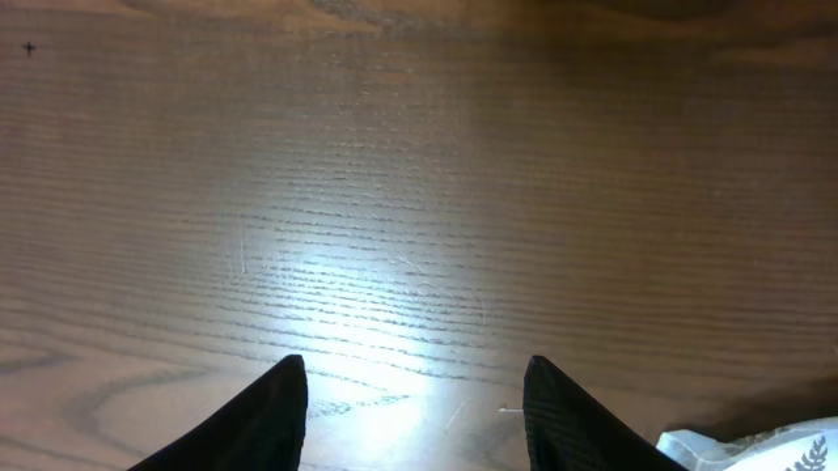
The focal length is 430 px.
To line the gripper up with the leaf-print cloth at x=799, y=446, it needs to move 7.2 inches to the right.
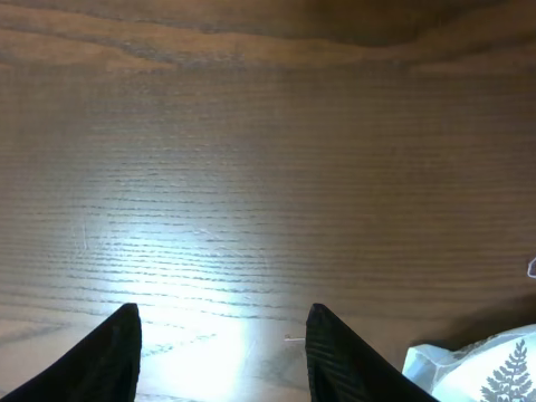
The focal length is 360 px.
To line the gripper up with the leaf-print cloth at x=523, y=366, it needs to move 7.7 inches to the right.
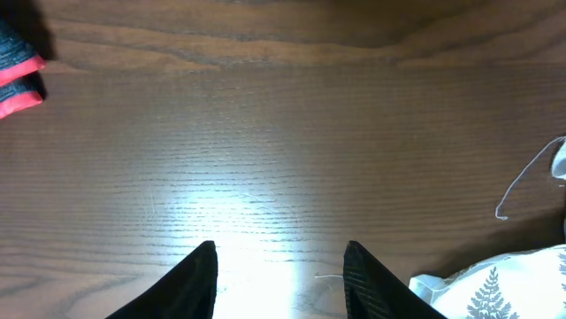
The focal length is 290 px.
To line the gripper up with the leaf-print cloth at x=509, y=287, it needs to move 7.7 inches to the right.
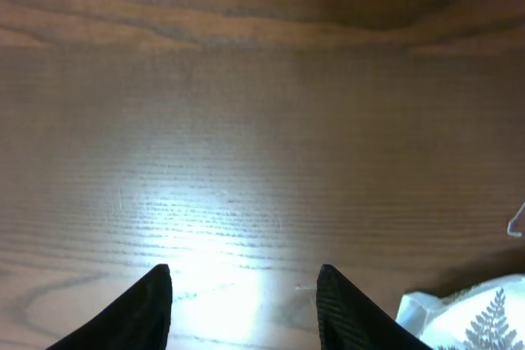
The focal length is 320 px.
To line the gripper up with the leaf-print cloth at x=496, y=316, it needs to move 7.5 inches to the right.
